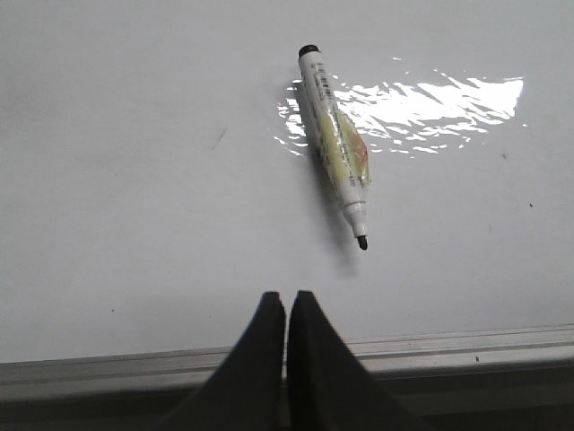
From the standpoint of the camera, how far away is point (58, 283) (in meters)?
0.246

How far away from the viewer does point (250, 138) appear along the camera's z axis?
0.915ft

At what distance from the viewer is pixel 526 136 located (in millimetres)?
286

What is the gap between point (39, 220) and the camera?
0.257 m

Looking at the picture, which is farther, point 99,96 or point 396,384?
point 99,96

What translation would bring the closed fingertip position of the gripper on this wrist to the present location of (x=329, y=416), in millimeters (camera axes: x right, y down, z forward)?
(6, -2, -53)

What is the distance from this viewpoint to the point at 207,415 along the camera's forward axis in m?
0.063

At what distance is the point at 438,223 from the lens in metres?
0.265

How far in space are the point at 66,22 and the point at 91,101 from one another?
6.5 centimetres

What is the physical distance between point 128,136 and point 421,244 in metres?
0.190

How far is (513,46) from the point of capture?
0.306m

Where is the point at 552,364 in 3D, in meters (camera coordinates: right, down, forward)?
(0.142, 0.089, 0.239)

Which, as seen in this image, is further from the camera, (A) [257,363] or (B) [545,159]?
(B) [545,159]

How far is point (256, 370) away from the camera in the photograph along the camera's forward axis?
0.250 ft

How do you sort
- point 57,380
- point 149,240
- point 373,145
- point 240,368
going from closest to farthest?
point 240,368 < point 57,380 < point 149,240 < point 373,145

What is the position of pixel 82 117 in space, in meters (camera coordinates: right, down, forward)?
(-0.129, -0.050, 0.280)

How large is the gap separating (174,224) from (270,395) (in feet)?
0.660

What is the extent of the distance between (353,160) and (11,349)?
0.209 metres

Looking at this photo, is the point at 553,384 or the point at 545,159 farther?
the point at 545,159

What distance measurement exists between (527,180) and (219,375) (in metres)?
0.261

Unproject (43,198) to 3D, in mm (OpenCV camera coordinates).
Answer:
(-143, 1, 262)

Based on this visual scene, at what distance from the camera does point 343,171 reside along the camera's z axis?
24.7 cm

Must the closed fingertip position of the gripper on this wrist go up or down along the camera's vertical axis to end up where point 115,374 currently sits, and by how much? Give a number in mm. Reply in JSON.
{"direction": "down", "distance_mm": 52}

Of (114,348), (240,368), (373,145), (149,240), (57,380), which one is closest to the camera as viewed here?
(240,368)

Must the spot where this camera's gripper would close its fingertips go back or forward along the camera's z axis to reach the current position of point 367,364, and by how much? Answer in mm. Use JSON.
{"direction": "forward", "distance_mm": 120}

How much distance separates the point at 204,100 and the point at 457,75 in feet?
0.552

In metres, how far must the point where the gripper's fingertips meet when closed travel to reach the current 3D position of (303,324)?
0.024
